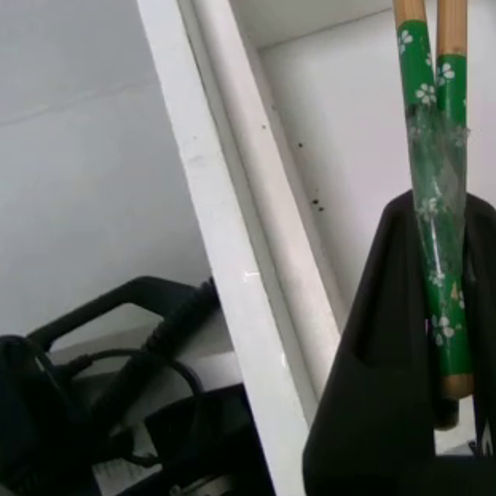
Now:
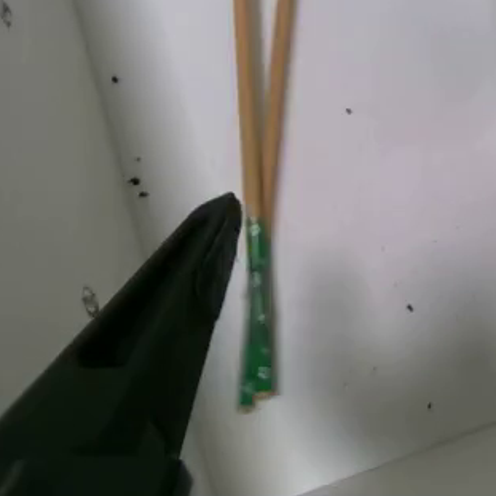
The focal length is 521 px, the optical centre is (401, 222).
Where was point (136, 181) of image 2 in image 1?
[316, 201]
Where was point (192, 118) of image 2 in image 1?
[351, 159]
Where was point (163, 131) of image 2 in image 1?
[335, 168]
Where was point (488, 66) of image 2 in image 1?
out of view
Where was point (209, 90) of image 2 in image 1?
[361, 142]
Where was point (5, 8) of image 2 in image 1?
[272, 103]
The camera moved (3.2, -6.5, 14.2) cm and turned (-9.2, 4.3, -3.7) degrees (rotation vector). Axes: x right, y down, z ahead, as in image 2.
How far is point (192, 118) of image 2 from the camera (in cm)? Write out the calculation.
In image 1: (351, 159)
Lens distortion: small
With the camera's turn undone = (351, 159) rotated by (9.2, -4.3, 3.7) degrees = (316, 66)
Parallax in x = 316 - 192 = 124 px
Pixels from centre = 316 - 401 = -85 px
Depth = (focal length * move right - pixels from centre * move ahead) / parallax = (521 * 3.2 - (-85) * 14.2) / 124 = (1667.2 - (-1207)) / 124 = 2874.2 / 124 = 23.2 cm
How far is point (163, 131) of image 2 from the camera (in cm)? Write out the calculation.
In image 1: (335, 168)
Lens distortion: small
With the camera's turn undone = (335, 168) rotated by (9.2, -4.3, 3.7) degrees = (299, 74)
Parallax in x = 299 - 163 = 136 px
Pixels from centre = 299 - 401 = -102 px
Depth = (focal length * move right - pixels from centre * move ahead) / parallax = (521 * 3.2 - (-102) * 14.2) / 136 = (1667.2 - (-1448.4)) / 136 = 3115.6 / 136 = 22.9 cm
